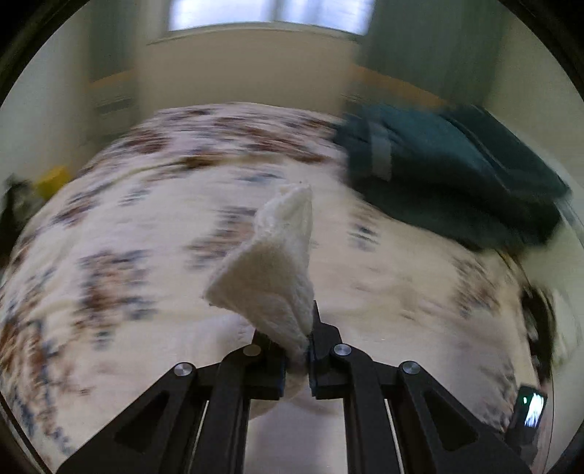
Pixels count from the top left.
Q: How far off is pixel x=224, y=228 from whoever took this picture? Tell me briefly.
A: 45.1 cm or so.
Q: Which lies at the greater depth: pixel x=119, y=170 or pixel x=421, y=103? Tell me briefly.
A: Pixel x=421, y=103 is more distant.
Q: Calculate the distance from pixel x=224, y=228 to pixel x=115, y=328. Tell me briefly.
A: I get 29.6 cm.
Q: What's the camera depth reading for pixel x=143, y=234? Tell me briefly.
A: I'd say 40.3 cm.
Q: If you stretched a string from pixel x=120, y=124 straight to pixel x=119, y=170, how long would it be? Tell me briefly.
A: ~125.2 cm
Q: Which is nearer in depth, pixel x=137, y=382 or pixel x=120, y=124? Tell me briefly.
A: That would be pixel x=137, y=382.
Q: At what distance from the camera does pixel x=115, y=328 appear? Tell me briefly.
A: I'd say 26.9 cm.
